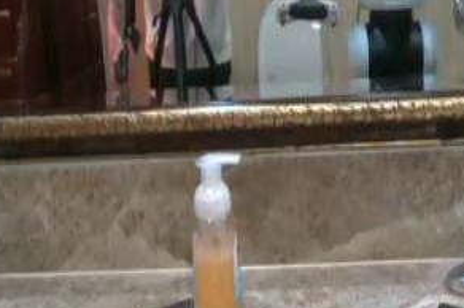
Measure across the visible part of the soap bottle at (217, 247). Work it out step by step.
True size ≈ 4.9 cm
Edges: (192, 248), (235, 247)
Size in pixels = √((235 − 192)² + (248 − 247)²) = 43 px
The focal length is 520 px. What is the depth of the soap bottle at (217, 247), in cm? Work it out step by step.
Distance = focal length × true size / size in pixels = 520 × 4.9 / 43 = 59.3 cm
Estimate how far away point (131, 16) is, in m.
1.737
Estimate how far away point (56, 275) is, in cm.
71.4
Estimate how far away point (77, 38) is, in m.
1.969
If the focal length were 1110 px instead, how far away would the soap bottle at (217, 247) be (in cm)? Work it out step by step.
Distance = focal length × true size / size in pixels = 1110 × 4.9 / 43 = 126.5 cm
